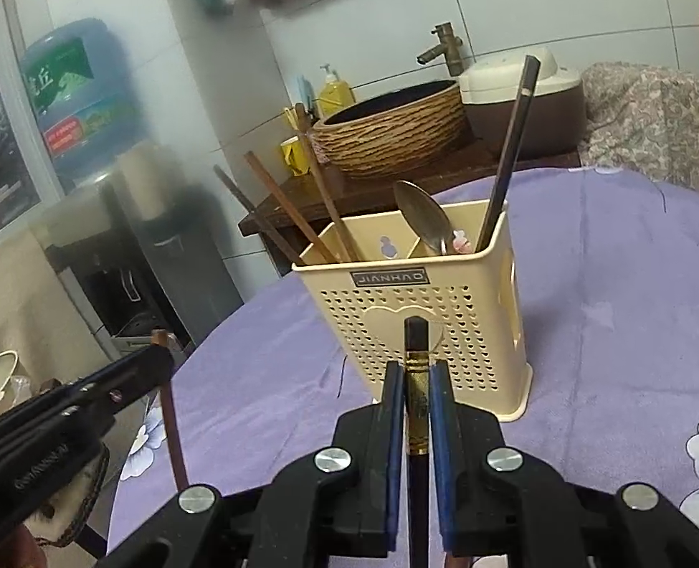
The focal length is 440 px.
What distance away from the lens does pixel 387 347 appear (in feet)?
1.037

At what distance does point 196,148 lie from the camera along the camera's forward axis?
105.9 cm

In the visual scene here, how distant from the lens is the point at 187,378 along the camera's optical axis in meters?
0.531

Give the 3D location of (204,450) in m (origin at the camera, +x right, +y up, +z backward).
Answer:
(-0.150, -0.167, -0.407)

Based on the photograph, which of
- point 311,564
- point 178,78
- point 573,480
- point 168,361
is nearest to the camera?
point 311,564

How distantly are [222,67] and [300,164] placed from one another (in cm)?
36.4

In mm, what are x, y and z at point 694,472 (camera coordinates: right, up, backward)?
(215, -128, -200)

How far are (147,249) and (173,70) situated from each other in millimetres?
444

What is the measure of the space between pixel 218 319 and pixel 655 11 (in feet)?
4.937

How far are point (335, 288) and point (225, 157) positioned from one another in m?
0.869

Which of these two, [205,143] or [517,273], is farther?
[205,143]

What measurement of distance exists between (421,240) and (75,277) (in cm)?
113.8

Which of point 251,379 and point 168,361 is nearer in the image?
point 168,361

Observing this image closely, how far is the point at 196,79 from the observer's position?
957mm

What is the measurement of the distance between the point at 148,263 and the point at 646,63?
1.416 metres

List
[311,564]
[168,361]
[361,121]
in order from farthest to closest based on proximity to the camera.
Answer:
[361,121]
[168,361]
[311,564]

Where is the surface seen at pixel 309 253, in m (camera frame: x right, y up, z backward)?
(-0.029, 0.022, -0.321)

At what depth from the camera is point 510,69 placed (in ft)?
2.161

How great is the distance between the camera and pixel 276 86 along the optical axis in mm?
1257

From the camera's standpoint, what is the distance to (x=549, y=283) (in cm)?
42.0

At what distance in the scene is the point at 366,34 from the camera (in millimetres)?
1137

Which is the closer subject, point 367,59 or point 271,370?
point 271,370

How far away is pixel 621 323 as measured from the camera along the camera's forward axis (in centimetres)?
33.4
